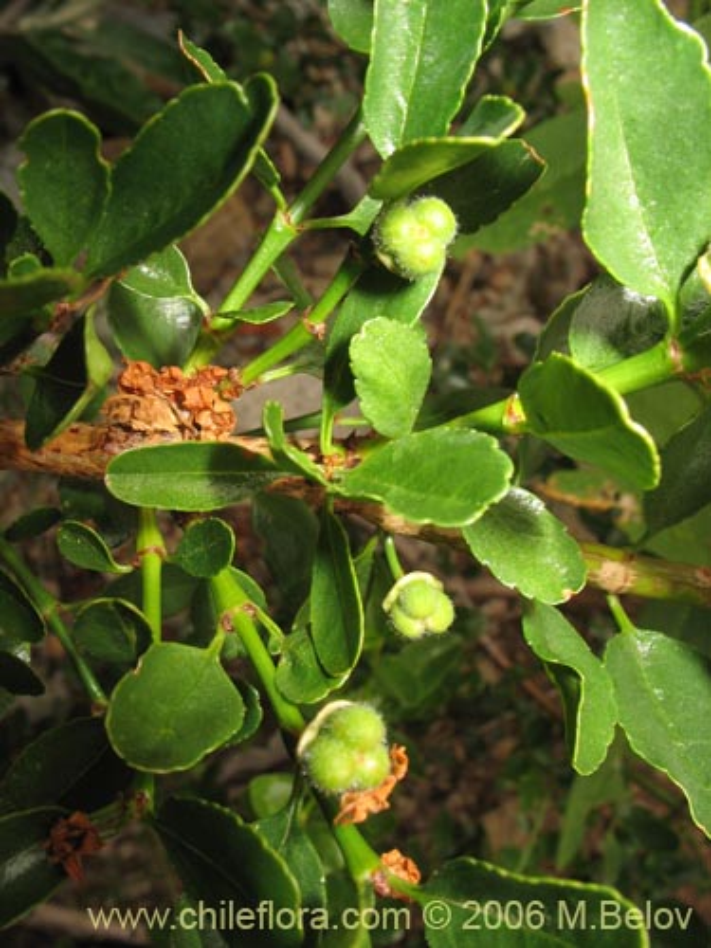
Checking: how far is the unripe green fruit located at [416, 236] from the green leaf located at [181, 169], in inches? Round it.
1

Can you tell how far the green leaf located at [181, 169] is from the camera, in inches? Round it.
5

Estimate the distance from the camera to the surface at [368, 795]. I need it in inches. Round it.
5

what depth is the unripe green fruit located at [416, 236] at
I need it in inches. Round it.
5

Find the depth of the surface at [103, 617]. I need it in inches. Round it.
6

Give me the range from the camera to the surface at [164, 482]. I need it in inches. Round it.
5

